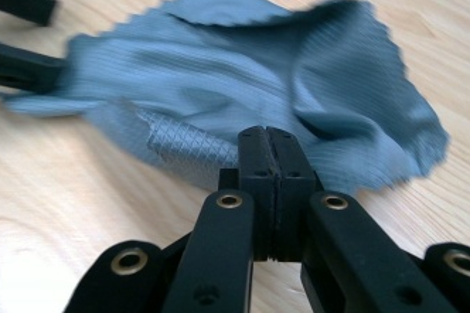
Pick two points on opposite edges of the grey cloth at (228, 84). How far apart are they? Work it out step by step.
True span ≈ 22.4 cm
Endpoints: (68, 57), (438, 120)
Apparent span = √((438 − 68)² + (120 − 57)²) = 375 px
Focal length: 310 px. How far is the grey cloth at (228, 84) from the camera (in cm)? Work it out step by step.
Depth = focal length × true span ÷ apparent span = 310 × 22.4 ÷ 375 = 18.5 cm
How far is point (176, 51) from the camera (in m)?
0.20
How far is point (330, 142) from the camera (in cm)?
16.4
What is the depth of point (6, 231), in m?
0.15
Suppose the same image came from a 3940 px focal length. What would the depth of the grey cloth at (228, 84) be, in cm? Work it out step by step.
Depth = focal length × true span ÷ apparent span = 3940 × 22.4 ÷ 375 = 235.3 cm
